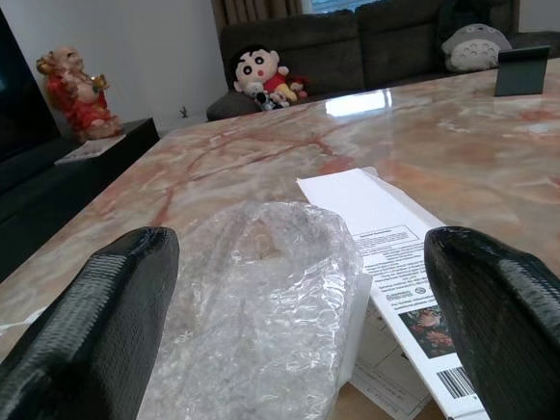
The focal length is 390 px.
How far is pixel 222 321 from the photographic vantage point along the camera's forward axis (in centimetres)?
19.6

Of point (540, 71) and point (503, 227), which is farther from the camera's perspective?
point (540, 71)

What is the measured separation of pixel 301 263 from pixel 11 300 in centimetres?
32.0

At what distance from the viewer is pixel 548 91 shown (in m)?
0.595

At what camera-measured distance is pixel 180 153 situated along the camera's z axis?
2.289 feet

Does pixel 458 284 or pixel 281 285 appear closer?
pixel 458 284

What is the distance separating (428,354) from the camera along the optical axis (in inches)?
6.14

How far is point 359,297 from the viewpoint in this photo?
18.8 cm

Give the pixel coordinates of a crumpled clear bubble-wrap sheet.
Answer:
(259, 336)

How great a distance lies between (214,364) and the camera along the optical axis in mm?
175

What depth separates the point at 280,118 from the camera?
2.525 ft

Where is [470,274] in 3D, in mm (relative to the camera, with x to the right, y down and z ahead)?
(38, 13, 79)

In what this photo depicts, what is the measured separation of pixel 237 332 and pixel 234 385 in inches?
1.01

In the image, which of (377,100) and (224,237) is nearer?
(224,237)

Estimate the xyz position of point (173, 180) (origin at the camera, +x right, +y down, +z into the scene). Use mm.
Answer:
(-155, -43, 572)

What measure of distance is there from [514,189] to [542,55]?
38.8 cm

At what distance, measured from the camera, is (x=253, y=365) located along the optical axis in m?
0.161
